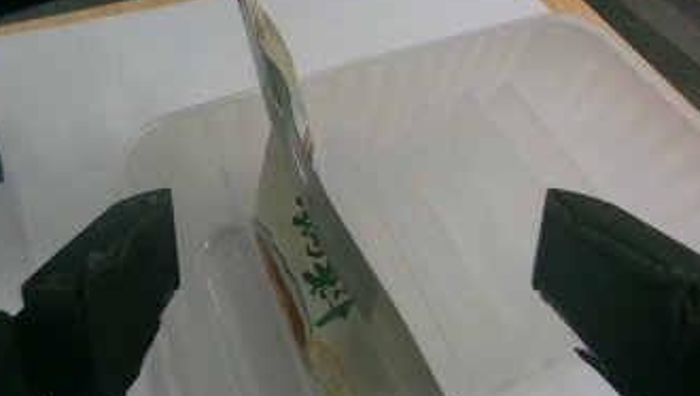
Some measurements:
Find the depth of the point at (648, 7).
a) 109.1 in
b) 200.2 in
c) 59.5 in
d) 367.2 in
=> c
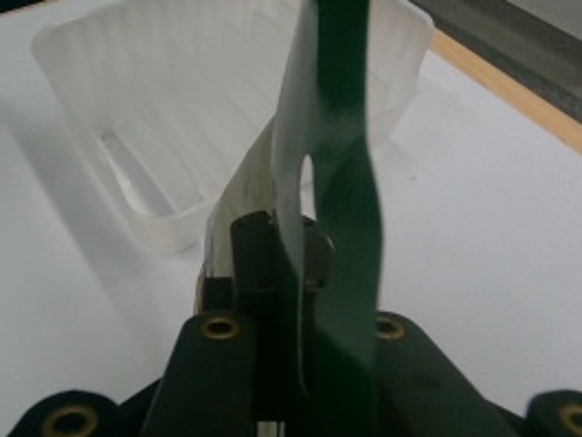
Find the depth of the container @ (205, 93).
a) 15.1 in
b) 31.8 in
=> a
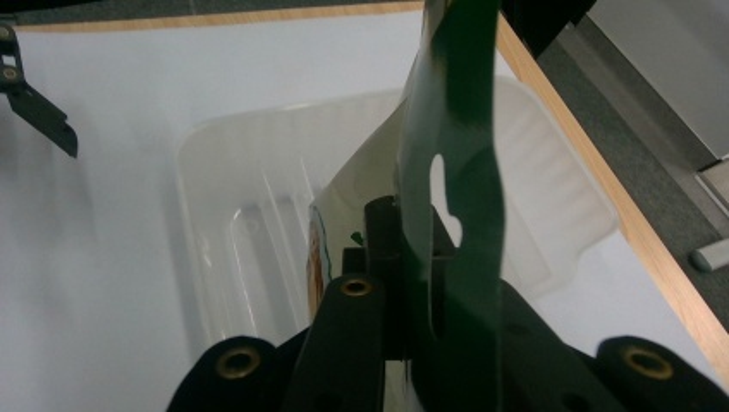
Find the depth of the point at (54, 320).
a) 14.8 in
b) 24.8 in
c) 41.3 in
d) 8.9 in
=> d
